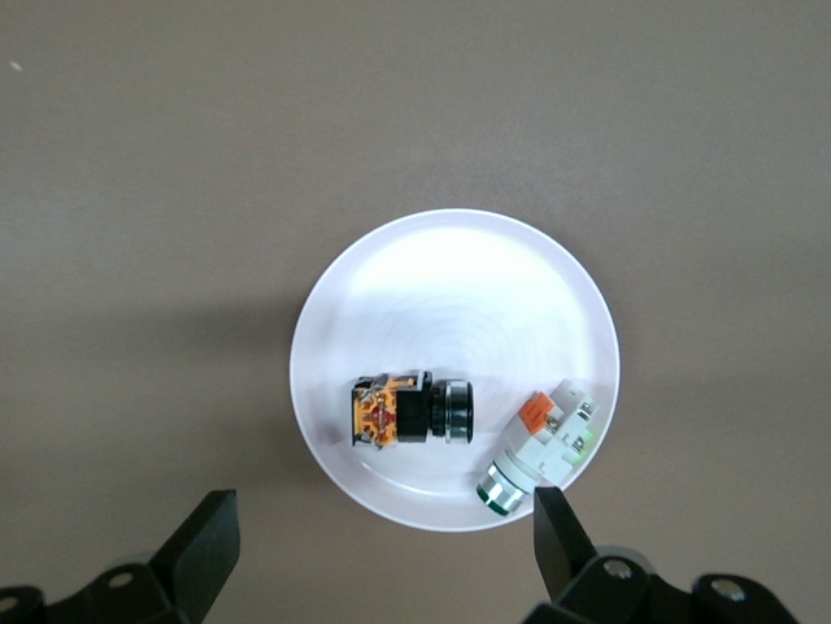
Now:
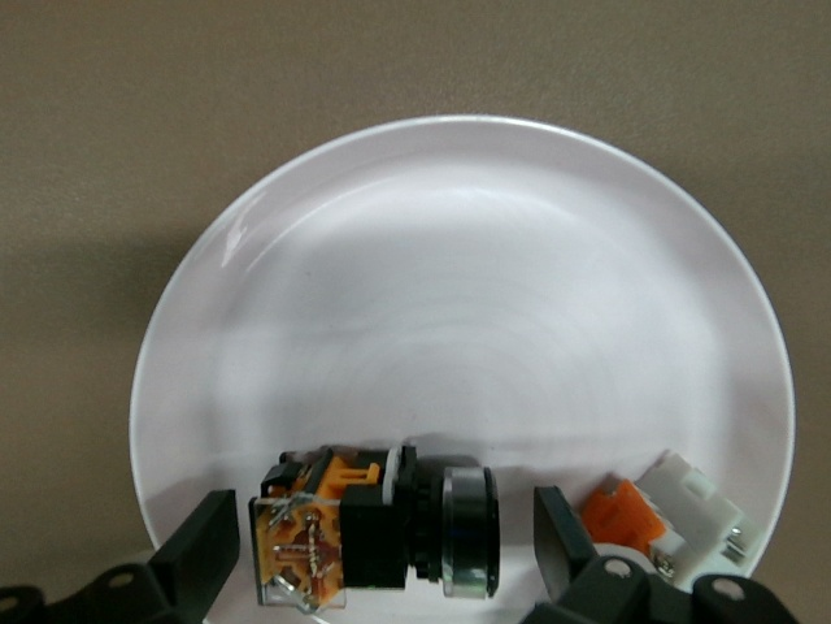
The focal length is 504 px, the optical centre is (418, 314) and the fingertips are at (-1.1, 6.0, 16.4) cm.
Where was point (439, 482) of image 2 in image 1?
[444, 388]
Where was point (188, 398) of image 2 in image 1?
[317, 347]
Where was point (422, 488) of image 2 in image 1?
[435, 389]
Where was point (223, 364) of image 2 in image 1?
[334, 331]
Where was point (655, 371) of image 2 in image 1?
[556, 335]
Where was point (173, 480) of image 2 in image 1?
[307, 387]
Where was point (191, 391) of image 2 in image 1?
[319, 344]
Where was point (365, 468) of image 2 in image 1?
[406, 379]
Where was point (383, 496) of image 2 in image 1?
[417, 387]
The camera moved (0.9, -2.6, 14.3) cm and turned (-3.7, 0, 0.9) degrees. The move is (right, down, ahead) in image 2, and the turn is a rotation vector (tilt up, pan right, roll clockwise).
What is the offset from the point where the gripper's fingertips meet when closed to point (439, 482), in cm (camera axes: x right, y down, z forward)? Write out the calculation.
In image 1: (444, 388)
Lens distortion: small
Corrected for the turn = (444, 388) rotated by (3.7, 0, -0.9) degrees = (445, 355)
Shift in y = 355 - 482 = -127 px
Pixels from centre = 355 - 314 = 41 px
Depth = (focal length × move down - pixels from centre × move ahead) / shift = (504 × (-2.6) - 41 × 14.3) / (-127) = (-1310.4 - 586.3) / (-127) = -1896.7 / (-127) = 14.9 cm
Right of the camera = (x - centre x) × depth / focal length = (439 - 418) × 14.9 / 504 = 0.6 cm
Down from the camera = (y - centre y) × depth / focal length = (482 - 314) × 14.9 / 504 = 5.0 cm
From the fingertips = (right, down, depth) - fingertips = (0.6, 5.0, 14.9) - (-1.1, 6.0, 16.4) = (1.7, -1.0, -1.5) cm
Between the fingers? maybe
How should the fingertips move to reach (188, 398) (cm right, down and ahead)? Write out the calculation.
In image 1: (317, 347)
Lens distortion: small
Corrected for the turn = (317, 347) rotated by (3.7, 0, -0.9) degrees = (318, 316)
Shift in x = 318 - 188 = 130 px
Pixels from centre = 318 - 418 = -100 px
Depth = (focal length × move right - pixels from centre × move ahead) / shift = (504 × 0.9 - (-100) × 14.3) / 130 = (453.6 - (-1430)) / 130 = 1883.6 / 130 = 14.5 cm
Right of the camera = (x - centre x) × depth / focal length = (188 - 418) × 14.5 / 504 = -6.6 cm
Down from the camera = (y - centre y) × depth / focal length = (398 - 314) × 14.5 / 504 = 2.4 cm
From the fingertips = (right, down, depth) - fingertips = (-6.6, 2.4, 14.5) - (-1.1, 6.0, 16.4) = (-5.5, -3.6, -1.9) cm
Between the fingers? no
